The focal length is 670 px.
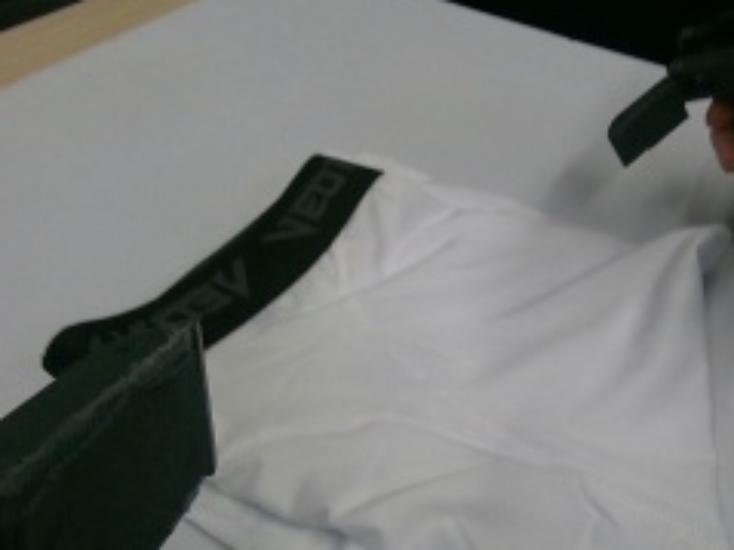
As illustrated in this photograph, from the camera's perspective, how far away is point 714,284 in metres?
0.30

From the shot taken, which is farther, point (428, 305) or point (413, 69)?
point (413, 69)

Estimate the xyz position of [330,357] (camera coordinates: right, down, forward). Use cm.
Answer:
(-1.3, 3.2, 26.3)

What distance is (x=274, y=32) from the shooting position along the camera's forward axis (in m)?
0.48

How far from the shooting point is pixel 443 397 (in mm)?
249

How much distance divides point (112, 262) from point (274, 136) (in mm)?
121

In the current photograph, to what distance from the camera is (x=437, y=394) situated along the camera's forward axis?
251 mm

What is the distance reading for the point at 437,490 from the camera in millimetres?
218

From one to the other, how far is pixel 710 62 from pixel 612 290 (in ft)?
0.37

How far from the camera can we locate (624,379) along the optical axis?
0.25 m

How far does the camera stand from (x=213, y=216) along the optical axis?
33.9cm

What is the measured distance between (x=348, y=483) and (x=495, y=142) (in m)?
0.24

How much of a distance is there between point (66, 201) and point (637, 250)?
274 mm

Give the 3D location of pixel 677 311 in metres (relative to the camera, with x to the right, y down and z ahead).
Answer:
(0.131, 0.015, 0.265)

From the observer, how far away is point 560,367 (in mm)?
258

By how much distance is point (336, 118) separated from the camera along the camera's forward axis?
1.335 ft

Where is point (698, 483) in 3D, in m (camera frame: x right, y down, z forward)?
(0.121, 0.076, 0.225)

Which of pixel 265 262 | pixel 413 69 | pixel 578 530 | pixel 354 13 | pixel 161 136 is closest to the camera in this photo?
pixel 578 530

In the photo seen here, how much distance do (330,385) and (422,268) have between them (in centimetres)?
7.7

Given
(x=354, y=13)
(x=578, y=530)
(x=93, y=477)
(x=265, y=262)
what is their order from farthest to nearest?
(x=354, y=13), (x=265, y=262), (x=578, y=530), (x=93, y=477)

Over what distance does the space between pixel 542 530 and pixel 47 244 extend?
0.25 meters

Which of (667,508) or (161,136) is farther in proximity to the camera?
(161,136)

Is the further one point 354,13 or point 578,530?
point 354,13
